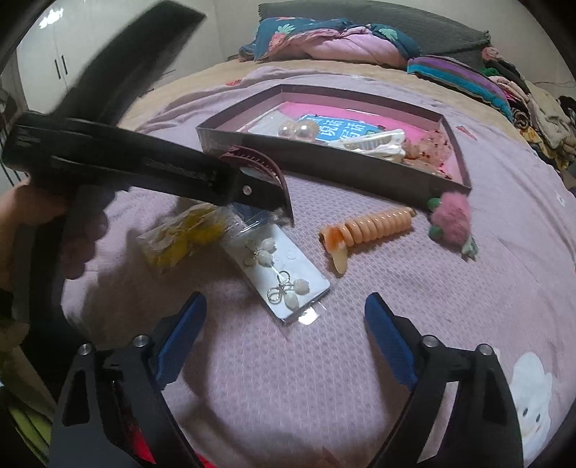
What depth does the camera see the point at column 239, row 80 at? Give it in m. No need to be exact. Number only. 0.46
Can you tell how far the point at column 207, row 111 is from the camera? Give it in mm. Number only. 352
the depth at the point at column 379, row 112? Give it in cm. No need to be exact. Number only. 31
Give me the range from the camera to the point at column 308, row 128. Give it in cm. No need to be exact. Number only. 21
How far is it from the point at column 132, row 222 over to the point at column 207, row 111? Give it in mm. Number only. 279
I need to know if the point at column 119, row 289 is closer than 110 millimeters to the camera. No
